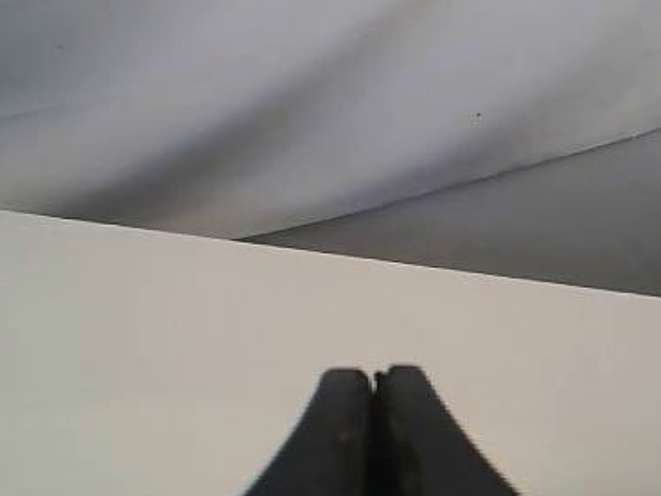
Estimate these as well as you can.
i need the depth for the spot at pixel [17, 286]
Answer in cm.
60.3 cm

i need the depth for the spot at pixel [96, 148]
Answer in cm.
92.9 cm

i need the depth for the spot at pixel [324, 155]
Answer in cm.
93.8 cm

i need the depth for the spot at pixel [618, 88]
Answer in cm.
91.7 cm

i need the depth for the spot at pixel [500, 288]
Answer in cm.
70.4 cm

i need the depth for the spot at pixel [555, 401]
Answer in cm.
55.9 cm

